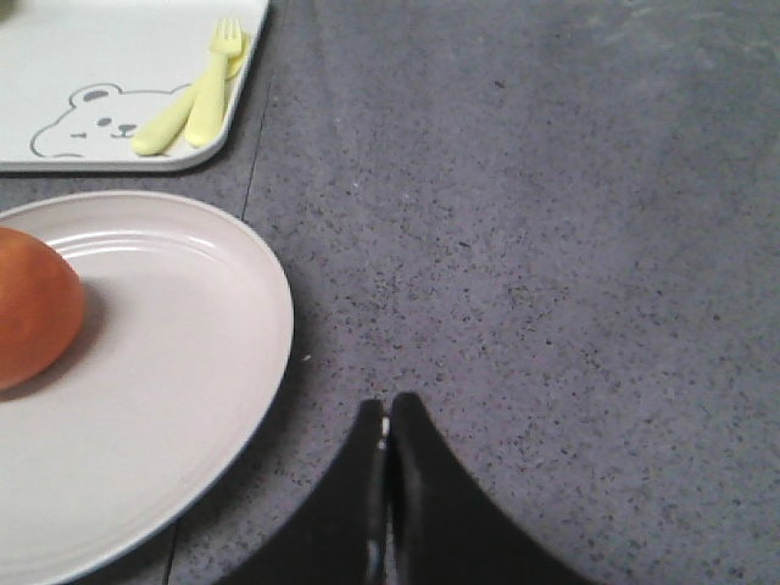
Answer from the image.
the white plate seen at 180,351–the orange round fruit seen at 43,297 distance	6 cm
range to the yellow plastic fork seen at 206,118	39 cm
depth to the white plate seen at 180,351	28 cm
